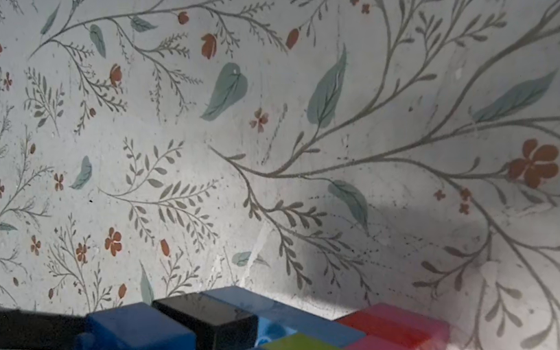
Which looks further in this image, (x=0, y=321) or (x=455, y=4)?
(x=455, y=4)

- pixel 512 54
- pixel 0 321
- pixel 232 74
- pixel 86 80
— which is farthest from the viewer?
pixel 86 80

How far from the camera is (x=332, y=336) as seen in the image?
0.441 ft

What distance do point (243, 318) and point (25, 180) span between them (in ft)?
0.911

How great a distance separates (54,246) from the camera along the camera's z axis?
1.113 feet

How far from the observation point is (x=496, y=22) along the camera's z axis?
0.166 meters

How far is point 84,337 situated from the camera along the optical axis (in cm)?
13.6

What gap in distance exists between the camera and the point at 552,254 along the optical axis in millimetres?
147

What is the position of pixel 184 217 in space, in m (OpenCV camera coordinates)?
(-0.051, 0.024, 0.261)

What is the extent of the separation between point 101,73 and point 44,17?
7.4cm

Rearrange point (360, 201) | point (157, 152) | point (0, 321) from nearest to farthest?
point (0, 321) → point (360, 201) → point (157, 152)

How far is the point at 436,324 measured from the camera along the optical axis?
164 mm

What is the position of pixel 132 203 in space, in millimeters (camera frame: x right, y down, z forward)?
(-86, 18, 289)

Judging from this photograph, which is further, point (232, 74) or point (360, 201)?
point (232, 74)

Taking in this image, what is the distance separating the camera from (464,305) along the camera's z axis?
0.164 meters

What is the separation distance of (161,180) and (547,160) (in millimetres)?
200

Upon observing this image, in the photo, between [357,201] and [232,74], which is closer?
[357,201]

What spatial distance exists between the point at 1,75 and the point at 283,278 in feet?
0.936

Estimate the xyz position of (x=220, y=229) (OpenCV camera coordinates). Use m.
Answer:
(-0.030, 0.028, 0.245)

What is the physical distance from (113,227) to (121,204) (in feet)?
0.051

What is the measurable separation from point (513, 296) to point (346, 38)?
11.9 centimetres

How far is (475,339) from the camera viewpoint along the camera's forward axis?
161 millimetres

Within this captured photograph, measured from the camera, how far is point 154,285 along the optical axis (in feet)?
0.900
